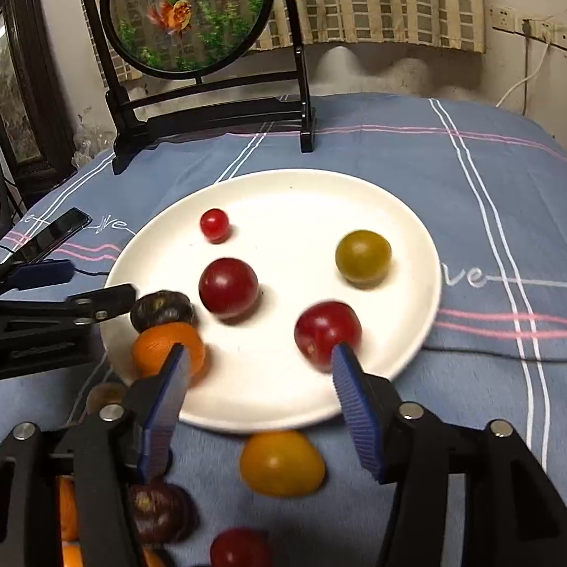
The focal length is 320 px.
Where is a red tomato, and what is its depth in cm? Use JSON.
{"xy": [326, 324], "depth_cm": 17.1}
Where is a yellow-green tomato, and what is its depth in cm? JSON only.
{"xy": [365, 253], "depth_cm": 21.1}
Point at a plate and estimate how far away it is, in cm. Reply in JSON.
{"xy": [289, 218], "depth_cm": 30.2}
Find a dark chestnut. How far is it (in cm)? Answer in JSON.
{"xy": [164, 508], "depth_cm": 12.3}
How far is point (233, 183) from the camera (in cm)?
32.5
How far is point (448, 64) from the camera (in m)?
0.767
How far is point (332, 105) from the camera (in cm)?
54.7
